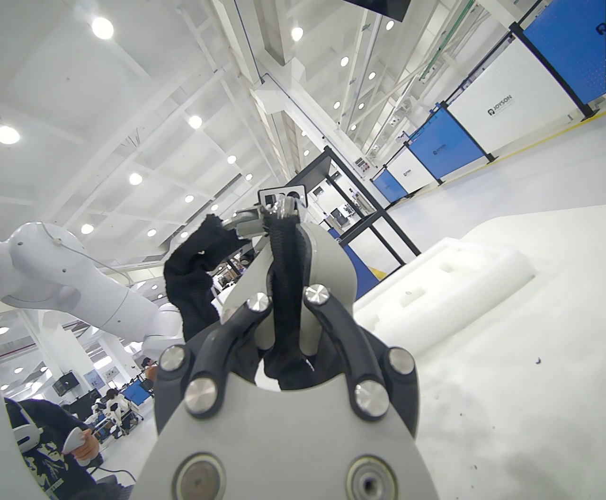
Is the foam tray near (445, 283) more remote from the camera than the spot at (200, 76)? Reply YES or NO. NO
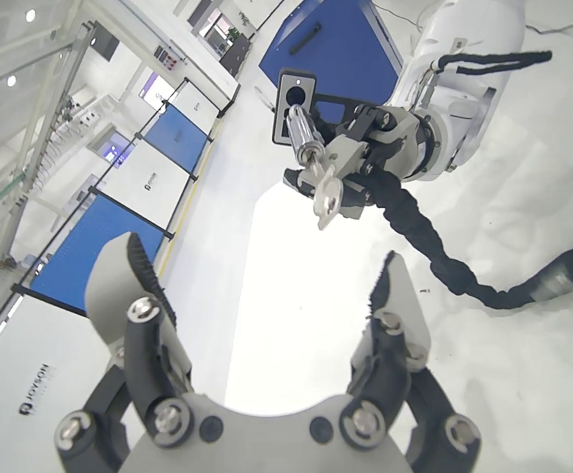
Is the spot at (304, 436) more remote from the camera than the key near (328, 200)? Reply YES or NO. NO
